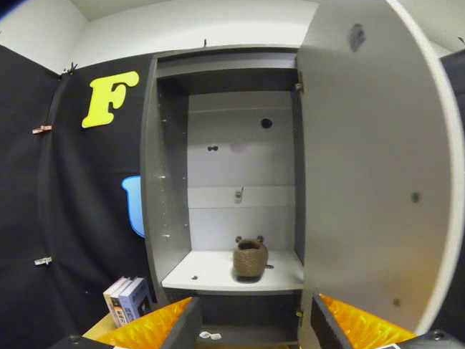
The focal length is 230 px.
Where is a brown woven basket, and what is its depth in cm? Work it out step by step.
Pixel: (250, 257)
Opposite edges: (233, 256), (268, 256)
Apparent span = 268 − 233 = 35 px
Actual span ≈ 8.2 cm
Depth = focal length × actual span ÷ apparent span = 230 × 8.2 ÷ 35 = 53.9 cm
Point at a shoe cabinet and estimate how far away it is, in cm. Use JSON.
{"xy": [226, 174], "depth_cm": 73.5}
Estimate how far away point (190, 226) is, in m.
0.74
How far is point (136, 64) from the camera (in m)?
0.83
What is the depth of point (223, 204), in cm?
73.9
